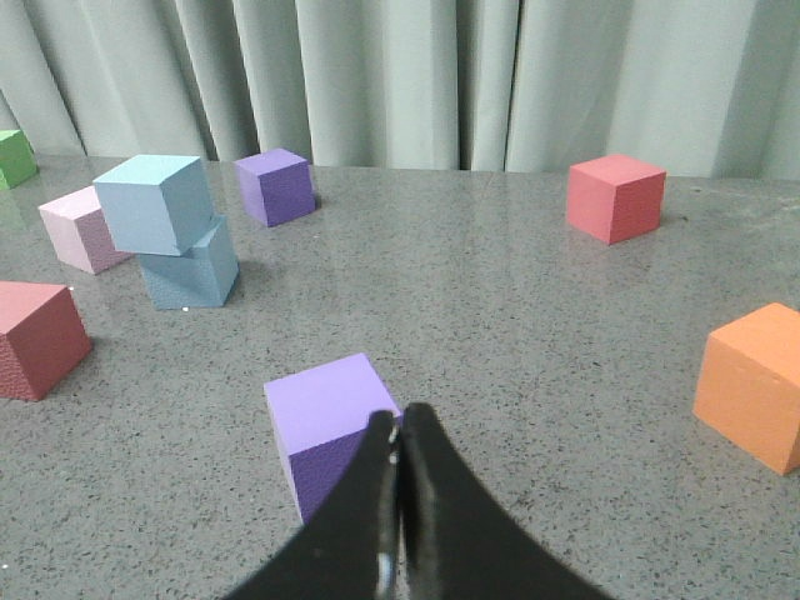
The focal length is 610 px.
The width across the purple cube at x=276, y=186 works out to 7.5 centimeters.
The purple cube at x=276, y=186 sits 64.8 centimeters from the camera.
